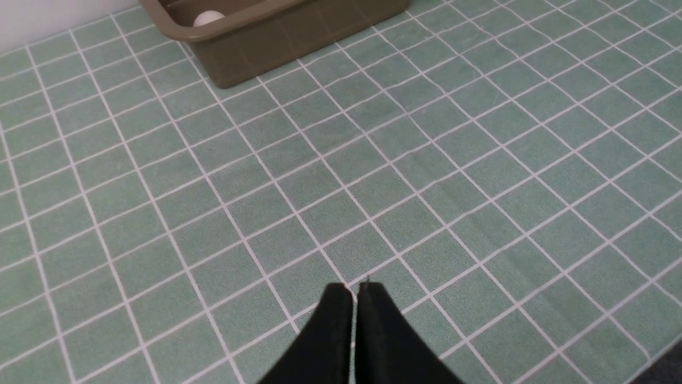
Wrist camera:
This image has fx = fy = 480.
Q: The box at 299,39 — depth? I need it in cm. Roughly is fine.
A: 46 centimetres
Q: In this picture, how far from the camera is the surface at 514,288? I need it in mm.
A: 342 millimetres
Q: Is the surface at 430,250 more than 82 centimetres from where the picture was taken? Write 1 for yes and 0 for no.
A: 0
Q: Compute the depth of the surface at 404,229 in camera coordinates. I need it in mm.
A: 371 millimetres
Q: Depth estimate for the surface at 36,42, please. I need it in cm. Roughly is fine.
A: 50 centimetres
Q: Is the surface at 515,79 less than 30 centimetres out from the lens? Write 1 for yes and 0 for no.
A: 0
